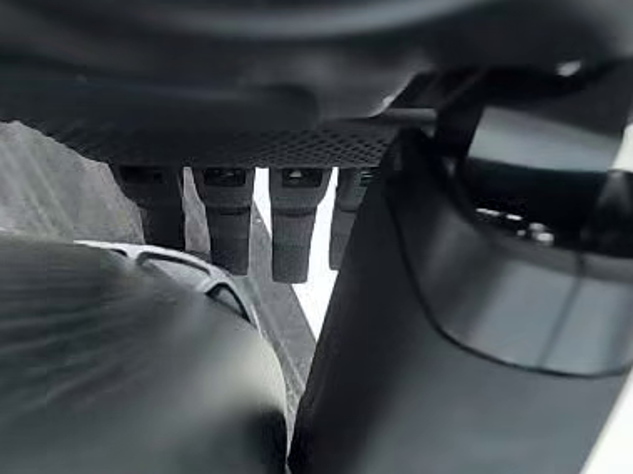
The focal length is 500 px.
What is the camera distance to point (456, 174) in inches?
2.61

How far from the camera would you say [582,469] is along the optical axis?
7.3cm

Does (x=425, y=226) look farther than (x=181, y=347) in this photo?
No

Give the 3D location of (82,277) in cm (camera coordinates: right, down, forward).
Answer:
(-4.1, 0.7, 8.5)

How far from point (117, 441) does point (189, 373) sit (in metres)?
0.018

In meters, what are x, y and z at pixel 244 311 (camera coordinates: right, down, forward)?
(-0.022, 0.023, 0.154)

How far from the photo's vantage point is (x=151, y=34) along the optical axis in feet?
0.175

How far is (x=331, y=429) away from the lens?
0.074 m

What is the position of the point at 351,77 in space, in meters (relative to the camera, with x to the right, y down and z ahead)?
(0.004, -0.019, 0.062)

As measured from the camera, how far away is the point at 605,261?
0.057 m

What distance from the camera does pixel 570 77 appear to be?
0.064 meters

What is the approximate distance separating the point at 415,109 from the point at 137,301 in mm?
57

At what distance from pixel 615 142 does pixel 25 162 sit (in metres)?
0.518

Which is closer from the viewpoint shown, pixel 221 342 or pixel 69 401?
pixel 69 401

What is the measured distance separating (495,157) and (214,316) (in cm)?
6.2

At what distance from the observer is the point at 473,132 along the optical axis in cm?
6.3

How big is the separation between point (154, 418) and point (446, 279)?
45 millimetres

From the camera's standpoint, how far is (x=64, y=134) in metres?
0.078

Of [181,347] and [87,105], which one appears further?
[181,347]

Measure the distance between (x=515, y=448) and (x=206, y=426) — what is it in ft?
0.142

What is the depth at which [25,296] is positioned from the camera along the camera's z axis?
73mm
